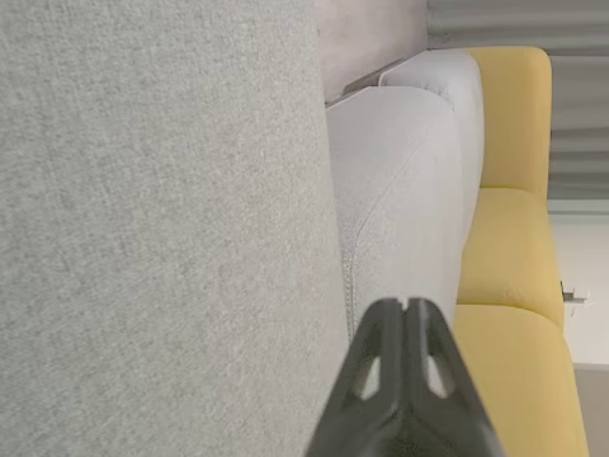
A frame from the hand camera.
If you stretched a string from the point at column 156, row 50 straight to the point at column 327, row 262, how long would it be? Report lengths in cm. Leave out the unit.
21
Report the depth value at the point at column 558, row 94. Report lengths in cm. Leave out the unit.
341
Guess how far the point at column 360, row 26 is from the lens. Report lengths in cm. Leave out the unit.
202
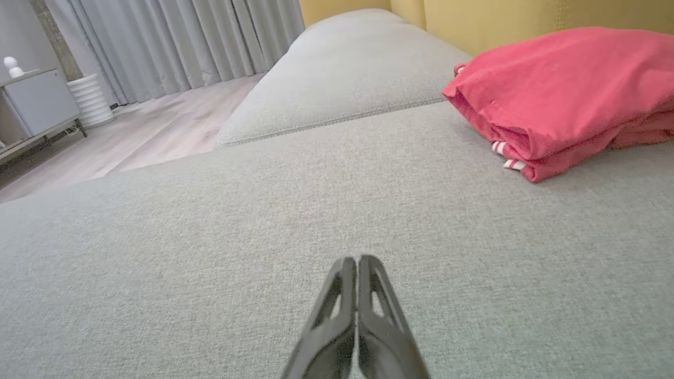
If you stretched a string from the point at column 48, row 61 straight to the point at column 100, row 2, how long would it be? Report lengths in cm. Leave out the unit.
79
Report the depth value at the point at column 409, row 158. Report lengths in cm. Leave out the unit.
33
Guess how far the point at column 604, row 216 is from the lens. Report lengths in cm. Leave out the unit.
22
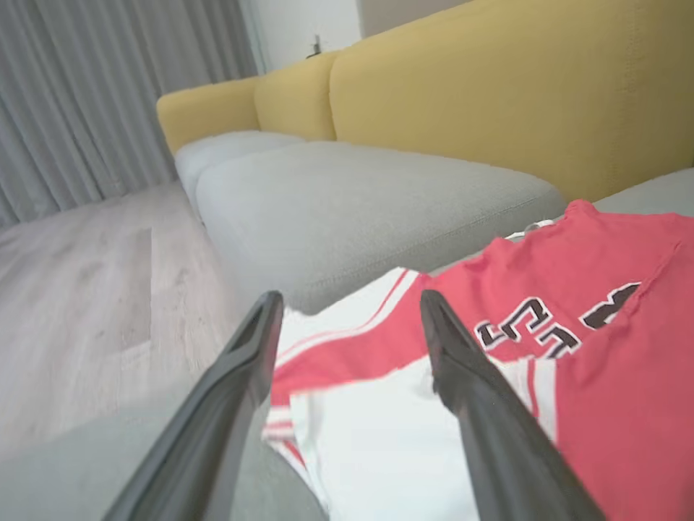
If you stretched a string from the point at column 40, row 147 straight to the point at column 40, row 111, how long would it be? Report lengths in cm. Leave out the unit.
26
Report the depth value at the point at column 40, row 147. Report lengths in cm. Leave out the unit.
267
Guess how far the point at column 107, row 214 is from the lens. Report lengths in cm. Leave out the unit.
244
